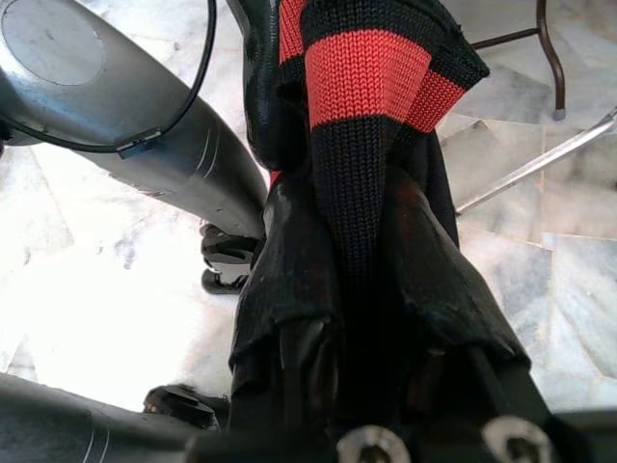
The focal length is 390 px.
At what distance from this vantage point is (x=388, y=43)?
0.061 meters

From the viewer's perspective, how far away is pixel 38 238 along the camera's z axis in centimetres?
91.4

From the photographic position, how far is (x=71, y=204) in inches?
37.40

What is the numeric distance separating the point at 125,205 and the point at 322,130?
0.987 meters

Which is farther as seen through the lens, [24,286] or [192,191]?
[24,286]

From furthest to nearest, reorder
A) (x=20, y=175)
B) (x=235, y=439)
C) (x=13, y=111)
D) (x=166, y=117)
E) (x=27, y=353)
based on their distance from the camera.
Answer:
1. (x=20, y=175)
2. (x=27, y=353)
3. (x=166, y=117)
4. (x=13, y=111)
5. (x=235, y=439)

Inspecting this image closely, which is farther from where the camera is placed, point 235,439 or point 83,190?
point 83,190

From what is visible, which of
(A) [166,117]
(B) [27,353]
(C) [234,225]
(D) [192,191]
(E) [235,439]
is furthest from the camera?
(B) [27,353]

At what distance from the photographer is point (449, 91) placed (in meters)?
0.082

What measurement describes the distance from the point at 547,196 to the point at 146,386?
980 millimetres

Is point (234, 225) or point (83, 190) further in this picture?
point (83, 190)

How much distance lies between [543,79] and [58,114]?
1.173 meters

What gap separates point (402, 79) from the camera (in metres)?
0.065

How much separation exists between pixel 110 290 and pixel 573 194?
42.86 inches

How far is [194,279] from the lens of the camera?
0.862m

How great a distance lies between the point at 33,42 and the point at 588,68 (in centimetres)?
128.7

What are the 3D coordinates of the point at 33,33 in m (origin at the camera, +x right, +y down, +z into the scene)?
(-0.160, -0.113, 0.225)

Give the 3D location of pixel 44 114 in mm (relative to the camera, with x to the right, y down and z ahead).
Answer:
(-165, -71, 242)

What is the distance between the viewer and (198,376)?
0.772 m

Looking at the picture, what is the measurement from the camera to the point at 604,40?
3.596 ft

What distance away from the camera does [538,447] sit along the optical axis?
59 millimetres

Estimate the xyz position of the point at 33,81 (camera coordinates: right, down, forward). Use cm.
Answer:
(-16.2, -8.6, 22.8)

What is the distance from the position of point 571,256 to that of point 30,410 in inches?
38.19
